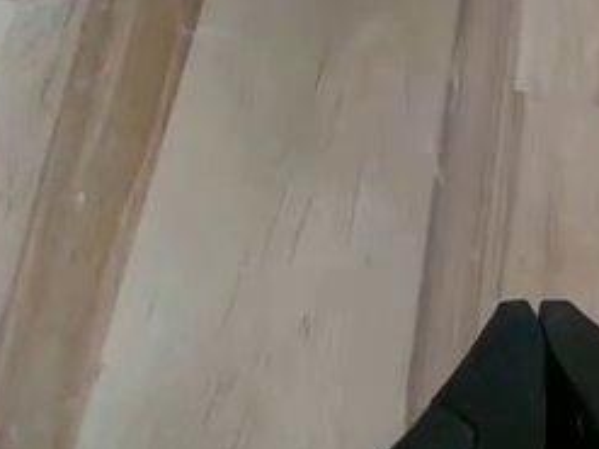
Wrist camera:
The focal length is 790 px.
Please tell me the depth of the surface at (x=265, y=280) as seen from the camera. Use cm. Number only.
19.3
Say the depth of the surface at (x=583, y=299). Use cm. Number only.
19.2
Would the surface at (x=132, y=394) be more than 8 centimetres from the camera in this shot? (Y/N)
Y.
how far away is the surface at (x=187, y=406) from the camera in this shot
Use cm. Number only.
18.3
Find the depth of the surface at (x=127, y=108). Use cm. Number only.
21.0
